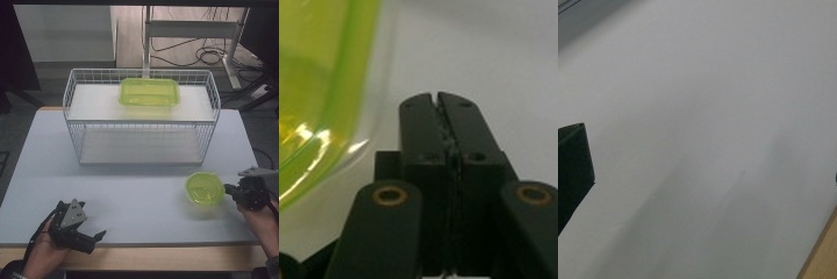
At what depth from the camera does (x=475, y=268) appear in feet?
0.267

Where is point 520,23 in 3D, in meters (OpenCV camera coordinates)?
(0.041, -0.047, 0.168)

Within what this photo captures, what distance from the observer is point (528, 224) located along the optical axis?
0.216 feet

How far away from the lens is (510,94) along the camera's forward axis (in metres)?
0.156

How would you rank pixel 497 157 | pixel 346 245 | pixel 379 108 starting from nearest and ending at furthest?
pixel 346 245 → pixel 497 157 → pixel 379 108

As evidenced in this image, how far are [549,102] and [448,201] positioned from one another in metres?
0.090

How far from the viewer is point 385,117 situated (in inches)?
5.92

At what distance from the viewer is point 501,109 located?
15.4 centimetres

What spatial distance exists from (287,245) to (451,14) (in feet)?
0.358

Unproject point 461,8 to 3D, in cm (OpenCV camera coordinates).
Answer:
(1.8, -5.5, 17.1)

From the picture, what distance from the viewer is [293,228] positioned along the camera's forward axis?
0.128 m

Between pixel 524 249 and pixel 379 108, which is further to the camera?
pixel 379 108

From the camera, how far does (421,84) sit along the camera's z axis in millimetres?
159

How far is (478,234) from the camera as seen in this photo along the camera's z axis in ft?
0.263

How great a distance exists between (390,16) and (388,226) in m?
0.124

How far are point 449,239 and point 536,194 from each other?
1.9 centimetres

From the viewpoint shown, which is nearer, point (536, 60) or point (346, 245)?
point (346, 245)

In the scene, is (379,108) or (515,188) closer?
(515,188)

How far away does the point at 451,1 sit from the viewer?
0.567ft

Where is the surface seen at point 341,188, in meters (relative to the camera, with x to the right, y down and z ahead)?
(-0.025, 0.016, 0.136)

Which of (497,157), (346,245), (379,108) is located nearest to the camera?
(346,245)
